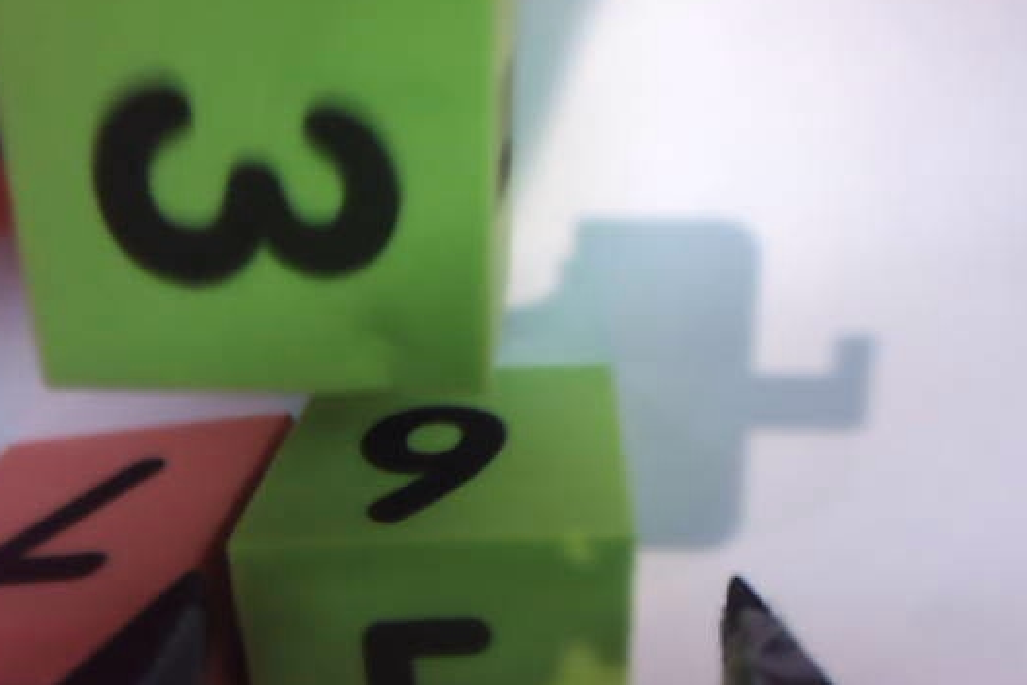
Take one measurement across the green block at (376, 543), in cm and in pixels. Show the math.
Physical span ≈ 5.1 cm
Edge pixels: (230, 543), (633, 543)
Apparent span = 633 - 230 = 403 px
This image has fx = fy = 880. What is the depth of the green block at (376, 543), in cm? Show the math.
Distance = focal length × physical span / apparent span = 880 × 5.1 / 403 = 11.1 cm
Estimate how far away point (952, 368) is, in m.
0.156
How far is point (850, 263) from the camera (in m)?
0.150
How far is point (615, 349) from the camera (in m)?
0.155
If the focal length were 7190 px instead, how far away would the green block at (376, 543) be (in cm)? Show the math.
Distance = focal length × physical span / apparent span = 7190 × 5.1 / 403 = 91.0 cm
